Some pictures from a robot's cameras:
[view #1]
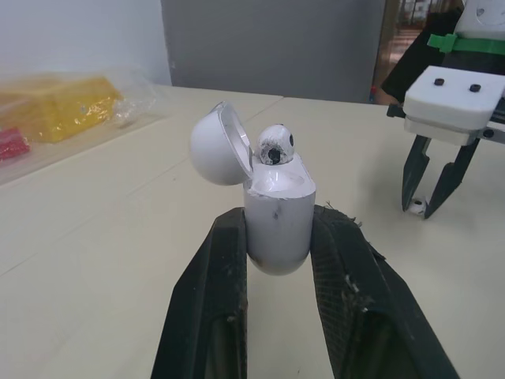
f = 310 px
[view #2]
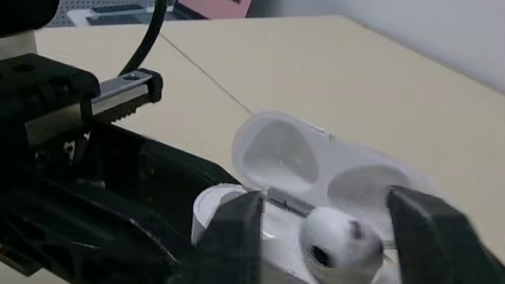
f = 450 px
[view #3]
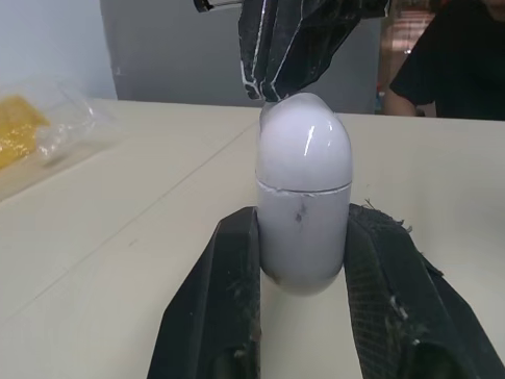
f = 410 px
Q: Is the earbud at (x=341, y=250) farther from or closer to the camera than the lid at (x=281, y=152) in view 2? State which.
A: closer
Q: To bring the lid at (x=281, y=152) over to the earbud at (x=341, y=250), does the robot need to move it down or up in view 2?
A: down
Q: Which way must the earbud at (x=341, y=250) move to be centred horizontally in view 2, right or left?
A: left
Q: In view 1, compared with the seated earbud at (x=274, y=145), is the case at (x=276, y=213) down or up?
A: down
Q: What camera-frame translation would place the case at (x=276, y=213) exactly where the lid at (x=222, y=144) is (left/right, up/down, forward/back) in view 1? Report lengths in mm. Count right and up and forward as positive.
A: [-14, +18, +0]
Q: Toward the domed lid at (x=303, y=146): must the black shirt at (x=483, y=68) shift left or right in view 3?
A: left
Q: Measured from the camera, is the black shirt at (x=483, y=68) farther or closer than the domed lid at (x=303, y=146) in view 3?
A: farther
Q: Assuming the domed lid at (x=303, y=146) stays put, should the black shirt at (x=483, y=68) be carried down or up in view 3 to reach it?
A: down
